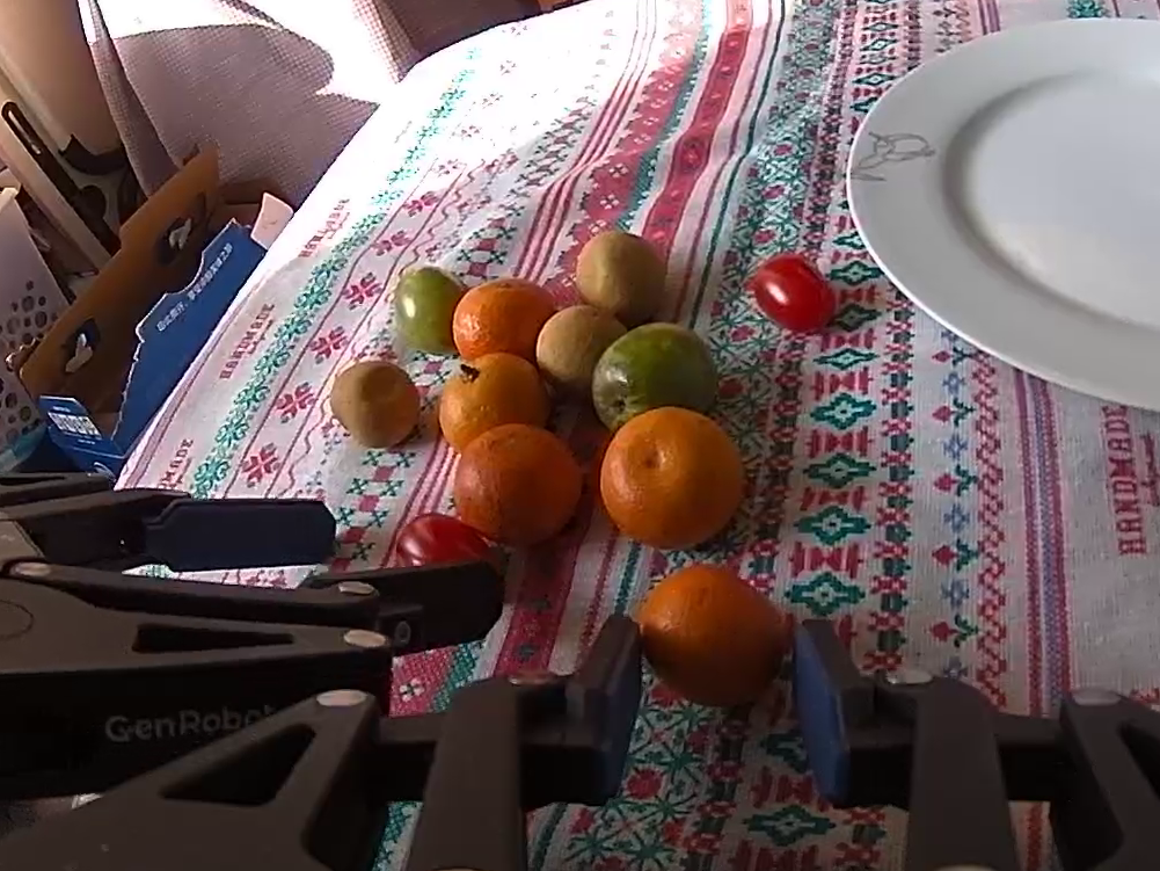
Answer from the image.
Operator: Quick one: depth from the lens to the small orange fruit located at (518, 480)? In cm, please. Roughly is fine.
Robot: 21 cm.
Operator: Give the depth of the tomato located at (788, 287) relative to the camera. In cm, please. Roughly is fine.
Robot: 24 cm.
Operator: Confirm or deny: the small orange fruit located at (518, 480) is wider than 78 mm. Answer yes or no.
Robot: No.
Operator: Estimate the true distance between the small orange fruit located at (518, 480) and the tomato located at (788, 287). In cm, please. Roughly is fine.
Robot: 9 cm.
